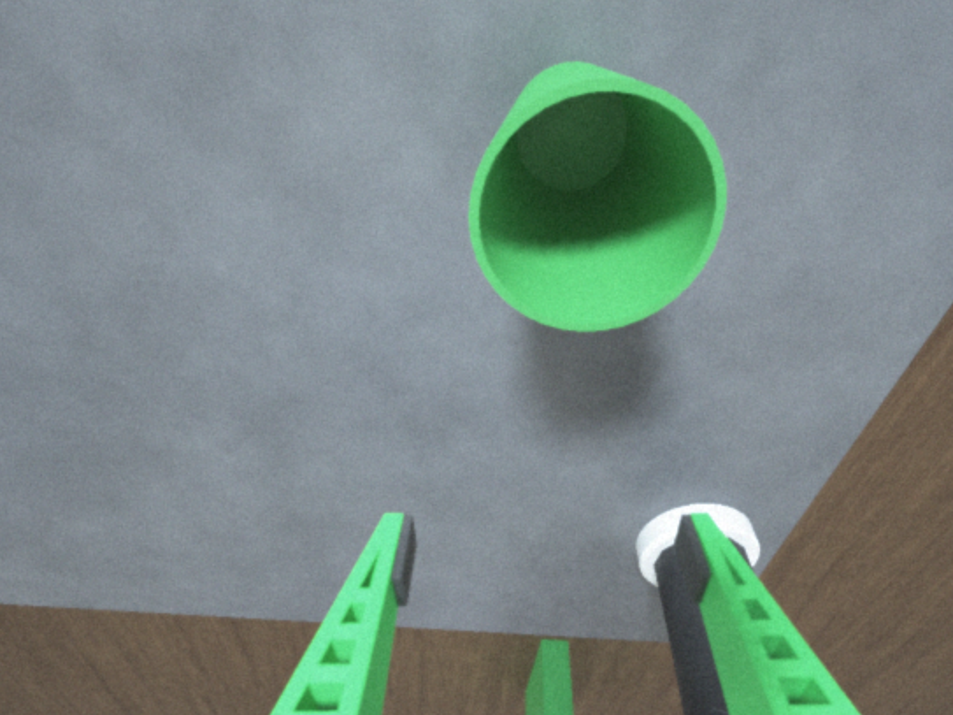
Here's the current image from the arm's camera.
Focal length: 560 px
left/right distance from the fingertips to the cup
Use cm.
Right by 3.0 cm
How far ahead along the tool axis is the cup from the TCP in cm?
16.0 cm
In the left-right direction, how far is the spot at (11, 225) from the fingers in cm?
Left by 25.2 cm
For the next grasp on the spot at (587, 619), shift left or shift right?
Right
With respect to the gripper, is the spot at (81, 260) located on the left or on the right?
Left
